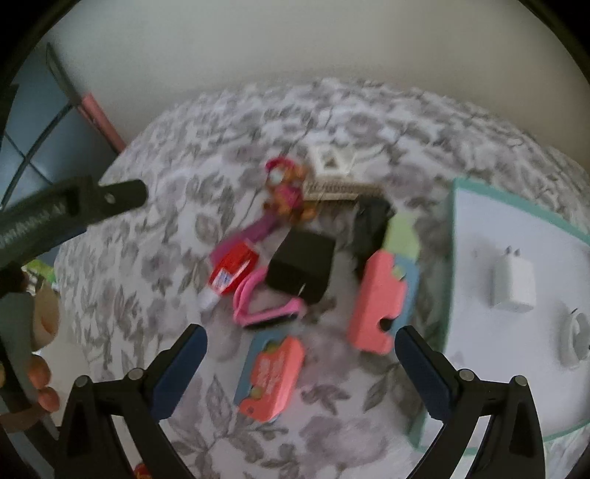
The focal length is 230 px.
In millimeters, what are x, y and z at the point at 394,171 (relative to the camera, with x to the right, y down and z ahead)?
(106, -98, 224)

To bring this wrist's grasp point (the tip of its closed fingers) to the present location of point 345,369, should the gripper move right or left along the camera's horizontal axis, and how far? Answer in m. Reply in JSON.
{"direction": "right", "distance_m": 0.034}

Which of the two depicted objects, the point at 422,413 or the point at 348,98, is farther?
the point at 348,98

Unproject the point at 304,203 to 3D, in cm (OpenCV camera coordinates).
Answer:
(0.4, -5.0, 19.5)

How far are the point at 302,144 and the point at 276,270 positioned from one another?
0.664ft

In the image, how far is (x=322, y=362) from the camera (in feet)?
0.532

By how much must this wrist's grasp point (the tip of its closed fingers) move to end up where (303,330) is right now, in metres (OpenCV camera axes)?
(0.002, 0.020, 0.047)

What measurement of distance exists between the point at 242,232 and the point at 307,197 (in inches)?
2.99

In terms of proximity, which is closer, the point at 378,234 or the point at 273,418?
the point at 273,418

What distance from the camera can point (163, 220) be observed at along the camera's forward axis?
277 millimetres

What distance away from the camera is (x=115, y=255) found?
11.00 inches

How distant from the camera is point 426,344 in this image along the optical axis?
0.273 ft

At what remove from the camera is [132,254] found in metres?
0.267

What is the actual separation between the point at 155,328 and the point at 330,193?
0.754 feet

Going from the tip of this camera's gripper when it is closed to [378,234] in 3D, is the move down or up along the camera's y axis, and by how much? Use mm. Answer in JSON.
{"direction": "up", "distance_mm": 57}

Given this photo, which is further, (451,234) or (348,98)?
(348,98)

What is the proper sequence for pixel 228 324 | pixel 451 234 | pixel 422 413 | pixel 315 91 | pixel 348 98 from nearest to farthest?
pixel 422 413, pixel 451 234, pixel 228 324, pixel 348 98, pixel 315 91

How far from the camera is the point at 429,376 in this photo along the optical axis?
70mm

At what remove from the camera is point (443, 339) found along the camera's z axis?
0.127 metres

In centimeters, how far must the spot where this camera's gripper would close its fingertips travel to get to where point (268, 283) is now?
4.8

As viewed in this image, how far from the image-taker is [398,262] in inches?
5.86

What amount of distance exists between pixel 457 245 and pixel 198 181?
331 mm

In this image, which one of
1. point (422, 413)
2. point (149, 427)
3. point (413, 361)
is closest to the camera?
point (149, 427)

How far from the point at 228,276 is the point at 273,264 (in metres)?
0.061

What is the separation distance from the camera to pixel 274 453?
134 mm

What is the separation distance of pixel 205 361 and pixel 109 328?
0.181 m

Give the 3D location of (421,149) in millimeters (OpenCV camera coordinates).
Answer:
(153, -139, 231)
